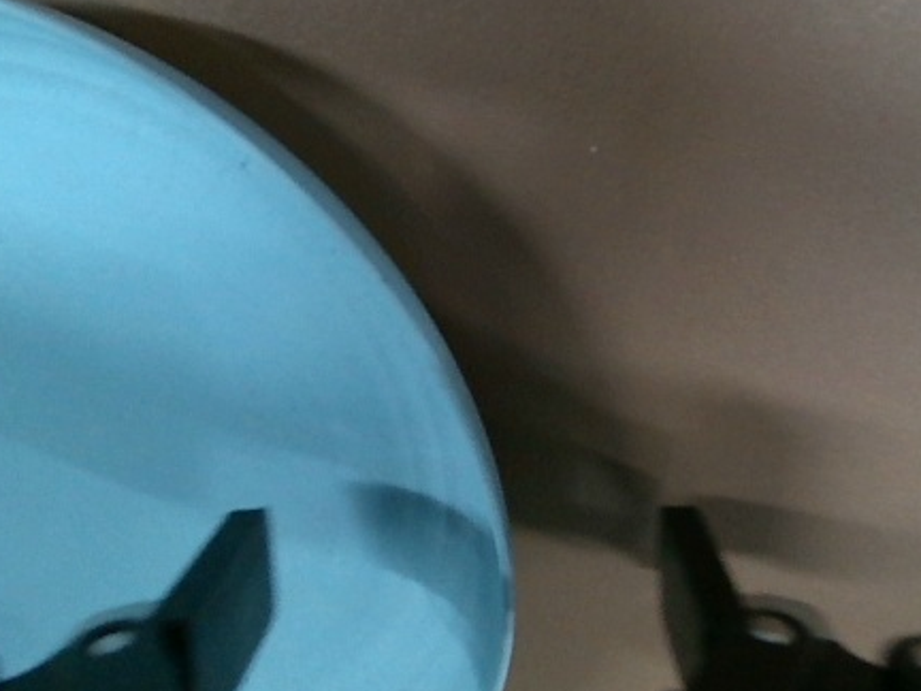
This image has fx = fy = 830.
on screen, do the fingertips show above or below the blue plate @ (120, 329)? below
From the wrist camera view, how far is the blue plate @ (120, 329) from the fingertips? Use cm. 7.9
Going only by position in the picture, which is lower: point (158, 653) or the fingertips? point (158, 653)
